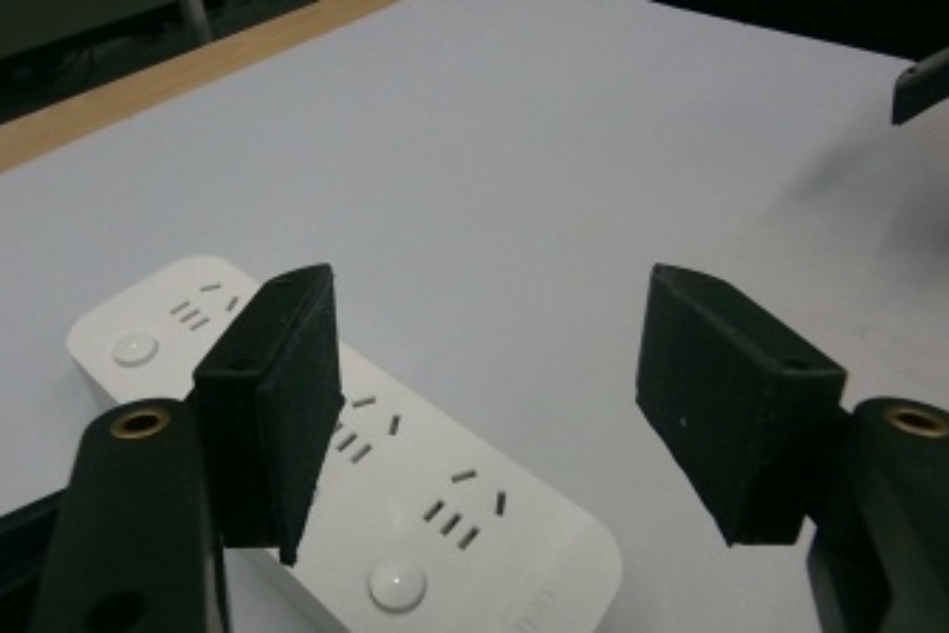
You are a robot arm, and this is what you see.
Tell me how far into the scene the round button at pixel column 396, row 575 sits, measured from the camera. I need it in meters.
0.161 m

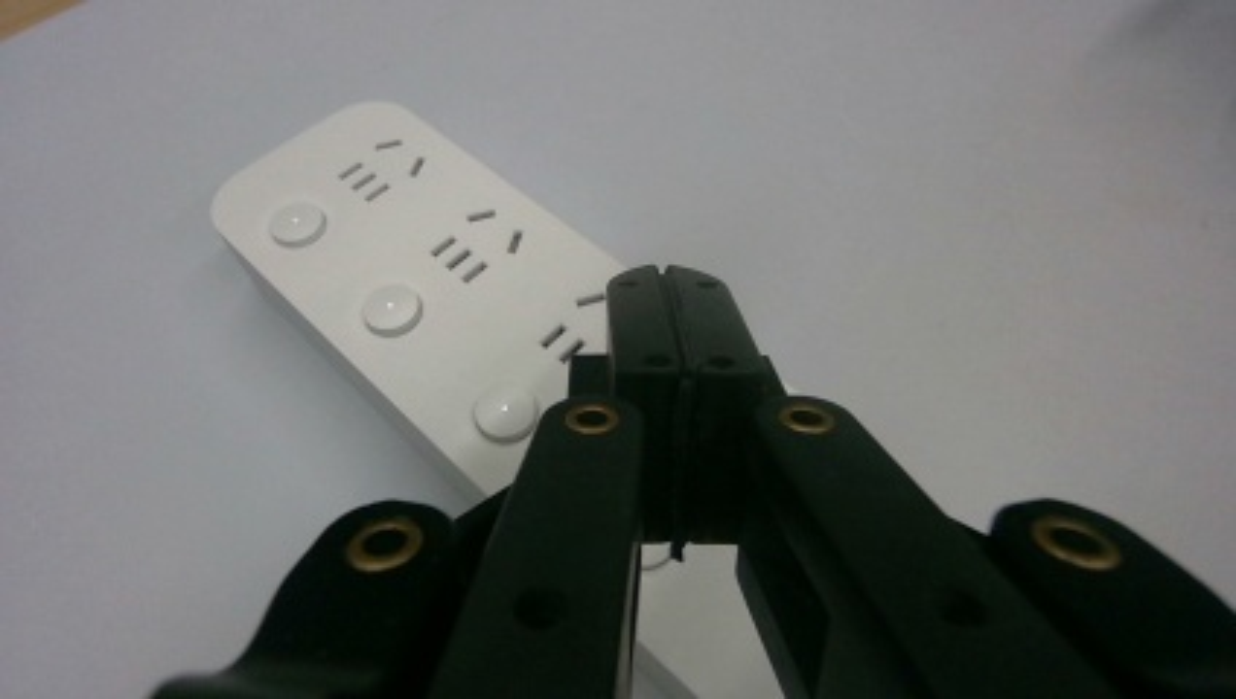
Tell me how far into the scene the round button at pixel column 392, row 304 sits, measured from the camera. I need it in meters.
0.160 m

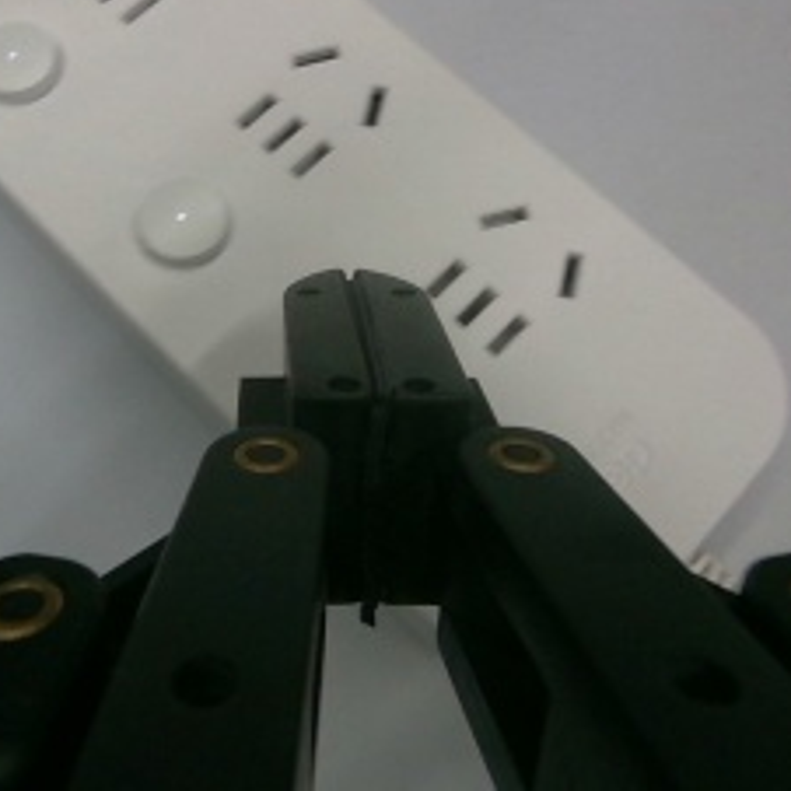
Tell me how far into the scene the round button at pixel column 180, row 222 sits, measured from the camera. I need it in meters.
0.119 m

